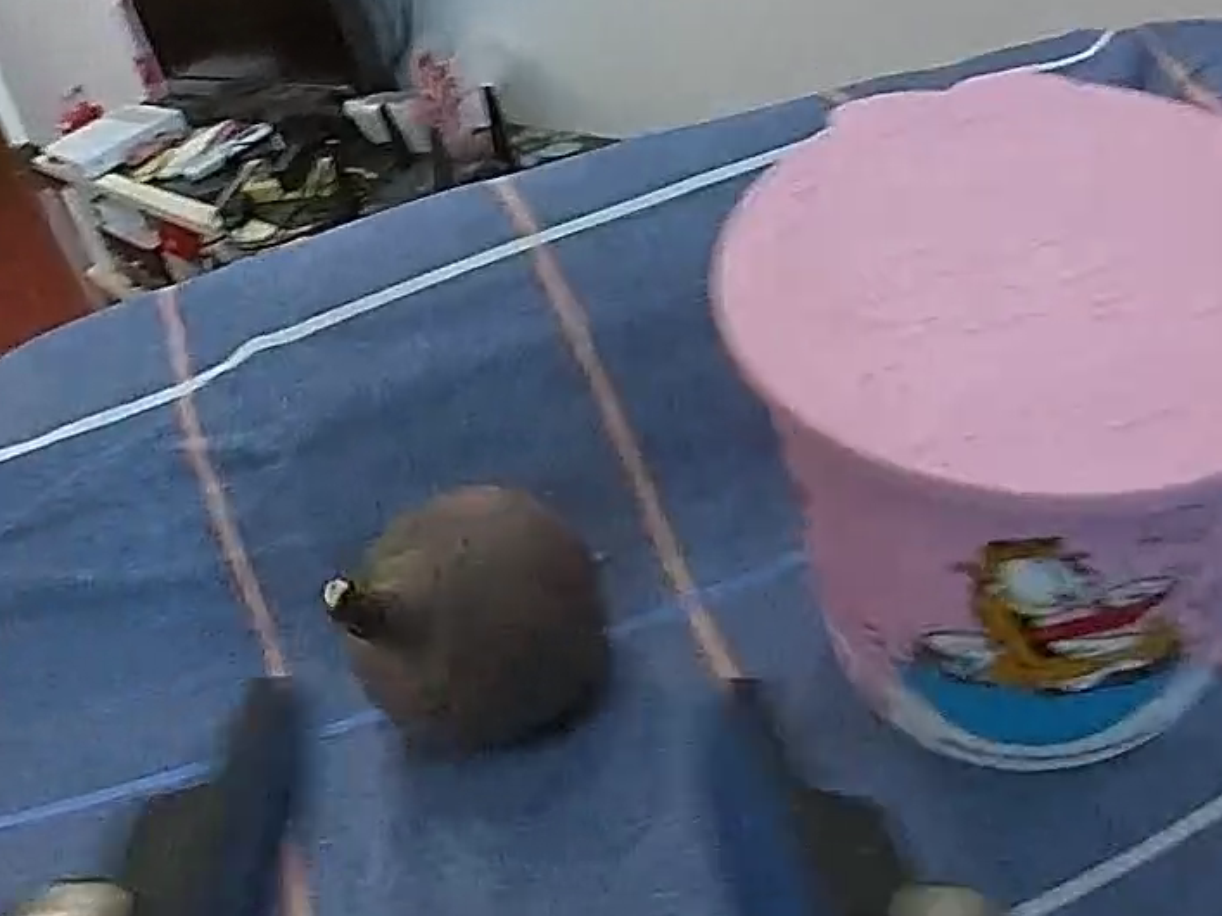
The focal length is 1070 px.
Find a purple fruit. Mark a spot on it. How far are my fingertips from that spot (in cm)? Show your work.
Where the fingertips would meet: at (504, 723), depth ≈ 12.9 cm
Purple fruit: at (483, 642), depth ≈ 18.0 cm
Forward = object depth − fingertip depth = 18.0 − 12.9 = 5.1 cm
Right of the fingertips ≈ -0.3 cm
Down from the fingertips ≈ 0.0 cm
Straight-line distance = √(forward² + right² + down²) = √(5.1² + (-0.3)² + 0.0²) = 5.1 cm
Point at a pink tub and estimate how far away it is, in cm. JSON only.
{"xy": [1041, 417], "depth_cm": 11.8}
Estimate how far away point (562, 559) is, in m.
0.19
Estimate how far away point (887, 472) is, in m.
0.12
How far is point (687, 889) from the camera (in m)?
0.16
